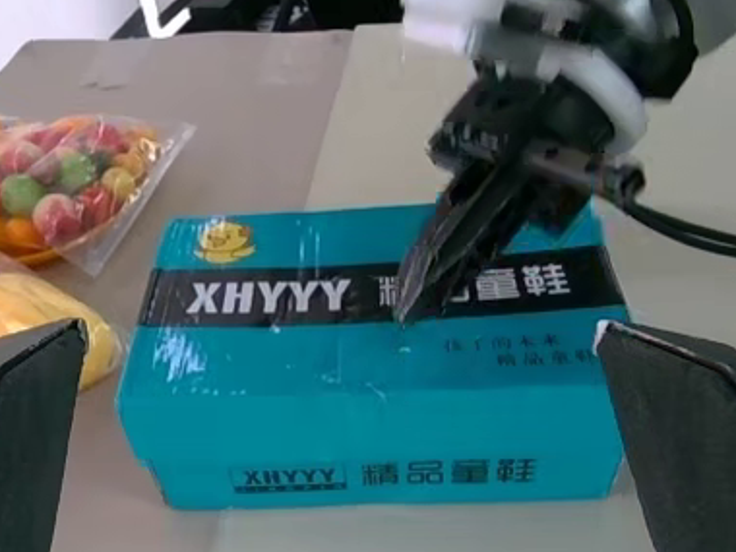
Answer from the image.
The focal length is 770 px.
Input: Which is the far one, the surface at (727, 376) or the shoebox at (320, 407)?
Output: the shoebox at (320, 407)
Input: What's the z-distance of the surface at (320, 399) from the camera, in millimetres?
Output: roughly 293 mm
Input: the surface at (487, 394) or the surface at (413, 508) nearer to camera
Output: the surface at (487, 394)
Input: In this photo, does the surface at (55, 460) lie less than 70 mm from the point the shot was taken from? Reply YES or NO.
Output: NO
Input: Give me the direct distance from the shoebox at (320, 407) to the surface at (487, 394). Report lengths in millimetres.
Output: roughly 63 mm
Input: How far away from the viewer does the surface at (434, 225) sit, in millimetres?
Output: roughly 307 mm
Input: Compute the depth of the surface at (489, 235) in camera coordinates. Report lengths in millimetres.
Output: roughly 305 mm
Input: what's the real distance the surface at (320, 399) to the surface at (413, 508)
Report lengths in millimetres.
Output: roughly 86 mm
